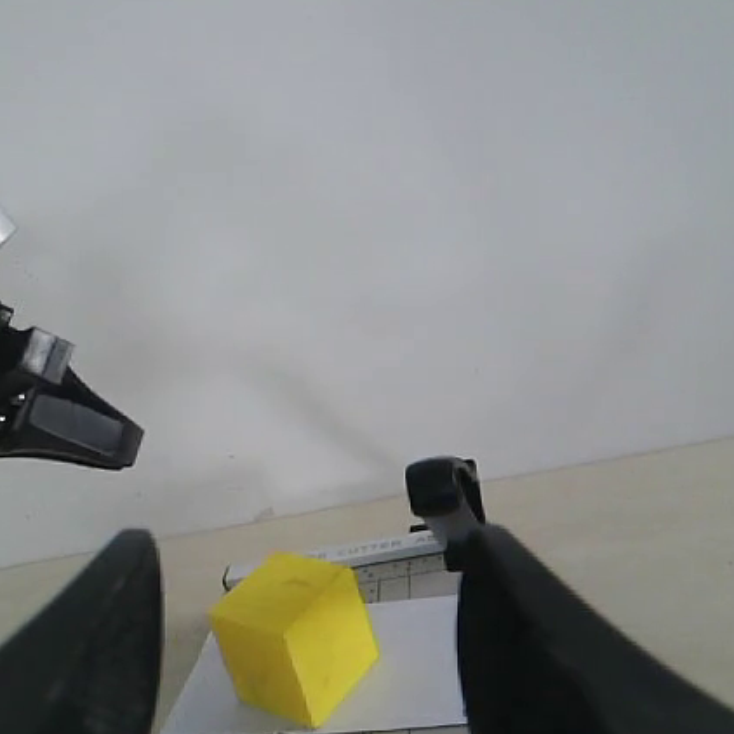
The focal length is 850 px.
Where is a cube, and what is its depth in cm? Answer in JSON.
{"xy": [294, 637], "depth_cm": 44.4}
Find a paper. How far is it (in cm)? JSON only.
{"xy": [411, 689], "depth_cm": 46.8}
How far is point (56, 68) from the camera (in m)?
0.65
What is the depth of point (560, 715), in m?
0.08
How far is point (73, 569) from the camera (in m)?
0.79
